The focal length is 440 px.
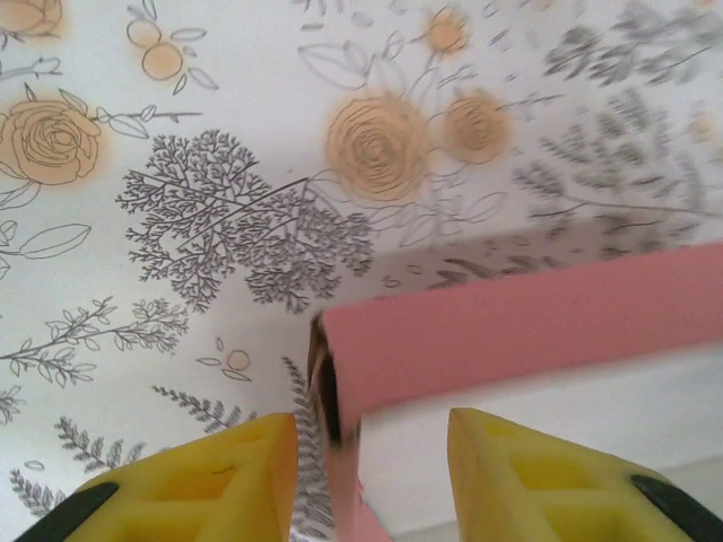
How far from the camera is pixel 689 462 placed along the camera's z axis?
211 millimetres

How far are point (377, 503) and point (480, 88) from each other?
0.549ft

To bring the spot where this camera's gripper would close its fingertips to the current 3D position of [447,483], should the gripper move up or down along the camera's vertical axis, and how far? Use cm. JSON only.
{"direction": "down", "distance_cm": 5.0}

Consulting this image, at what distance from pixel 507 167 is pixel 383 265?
2.62 inches

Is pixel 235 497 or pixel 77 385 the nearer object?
pixel 235 497

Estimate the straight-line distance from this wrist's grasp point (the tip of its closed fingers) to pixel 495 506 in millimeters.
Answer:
36

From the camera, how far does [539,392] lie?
7.01 inches

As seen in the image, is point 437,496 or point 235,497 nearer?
point 235,497

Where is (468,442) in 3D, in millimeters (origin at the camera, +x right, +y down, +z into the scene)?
(18, 30, 76)

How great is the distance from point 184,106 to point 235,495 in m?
0.127

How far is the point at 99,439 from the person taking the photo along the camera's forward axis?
0.141 meters

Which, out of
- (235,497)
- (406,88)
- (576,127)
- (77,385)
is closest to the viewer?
(235,497)

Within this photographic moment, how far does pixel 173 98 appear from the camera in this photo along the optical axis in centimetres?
14.4

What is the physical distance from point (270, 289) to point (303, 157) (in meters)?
0.048

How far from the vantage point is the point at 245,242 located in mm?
152

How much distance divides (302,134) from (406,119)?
0.132ft

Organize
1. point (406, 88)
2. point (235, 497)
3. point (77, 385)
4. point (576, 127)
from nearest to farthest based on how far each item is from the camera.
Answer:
point (235, 497) < point (77, 385) < point (406, 88) < point (576, 127)

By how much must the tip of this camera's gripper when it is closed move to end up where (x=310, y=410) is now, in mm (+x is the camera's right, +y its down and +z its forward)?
(-22, 16, 65)

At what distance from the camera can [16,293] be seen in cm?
13.4

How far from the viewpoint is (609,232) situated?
7.61 inches

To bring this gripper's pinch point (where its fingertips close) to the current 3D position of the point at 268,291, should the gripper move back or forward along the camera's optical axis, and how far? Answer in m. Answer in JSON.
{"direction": "forward", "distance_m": 0.060}

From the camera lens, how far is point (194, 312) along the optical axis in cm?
14.8

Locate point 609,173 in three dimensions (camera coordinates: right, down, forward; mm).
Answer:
(108, -43, 193)

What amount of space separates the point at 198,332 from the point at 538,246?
137 mm

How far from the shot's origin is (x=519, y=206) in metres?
0.180

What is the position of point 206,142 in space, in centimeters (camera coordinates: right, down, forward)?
(-5.4, -4.3, 14.7)
